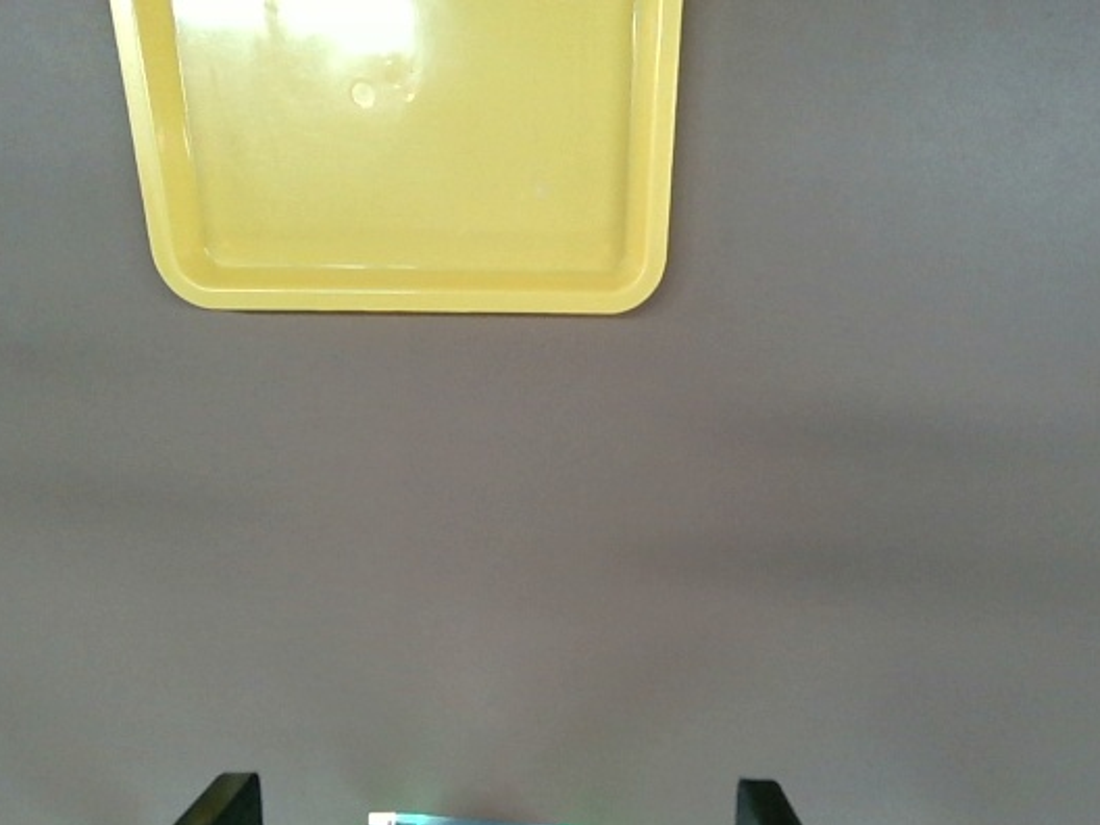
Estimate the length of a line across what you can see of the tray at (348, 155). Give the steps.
True size ≈ 33.4 cm
Edges: (136, 156), (671, 156)
Size in the image = 671 − 136 = 535 px
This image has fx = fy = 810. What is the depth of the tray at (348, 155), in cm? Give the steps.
Depth = focal length × true size ÷ size in the image = 810 × 33.4 ÷ 535 = 50.6 cm
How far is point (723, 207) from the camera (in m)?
0.535
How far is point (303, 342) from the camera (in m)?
0.567
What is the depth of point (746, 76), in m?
0.506
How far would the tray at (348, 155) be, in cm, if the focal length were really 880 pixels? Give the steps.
Depth = focal length × true size ÷ size in the image = 880 × 33.4 ÷ 535 = 54.9 cm
